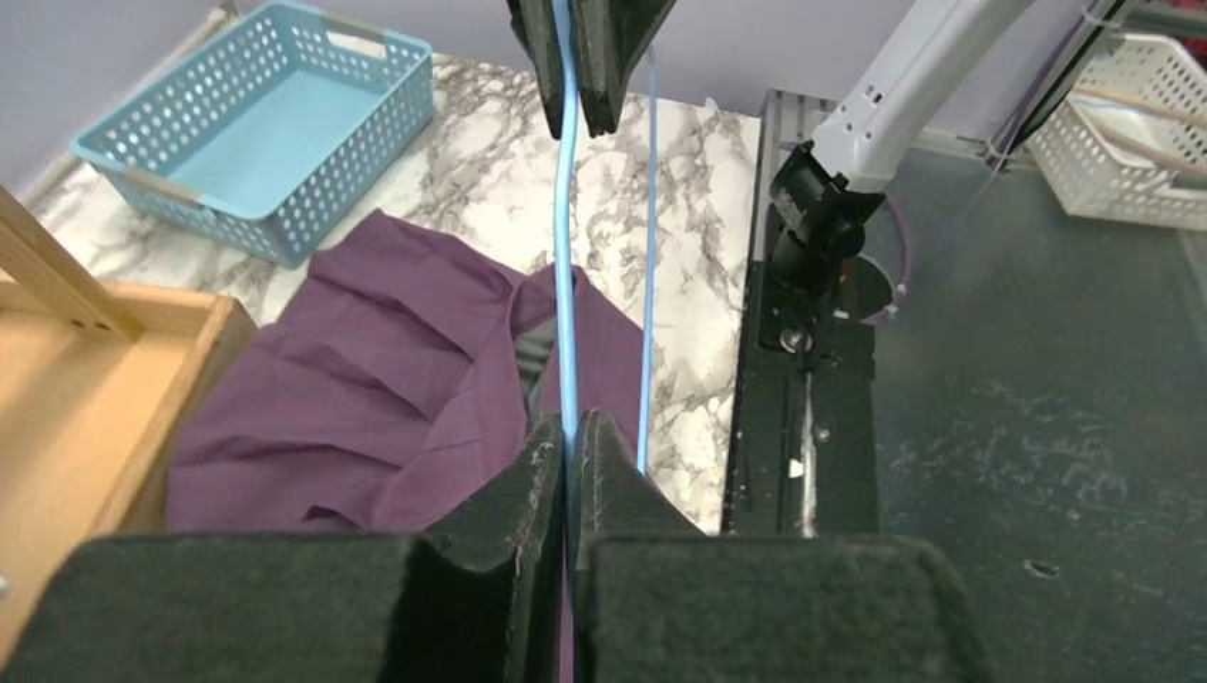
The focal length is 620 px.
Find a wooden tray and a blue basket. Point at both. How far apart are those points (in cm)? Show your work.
Wooden tray: at (118, 349), depth ≈ 52.0 cm
Blue basket: at (245, 150), depth ≈ 67.1 cm
Gap across the image ≈ 22.0 cm
Depth gap = 67.1 - 52.0 = 15.1 cm
Distance = √(gap across the image² + depth gap²) = √(22.0² + 15.1²) = 26.7 cm
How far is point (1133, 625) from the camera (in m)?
0.476
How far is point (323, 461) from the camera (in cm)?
45.7
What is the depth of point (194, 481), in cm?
43.9
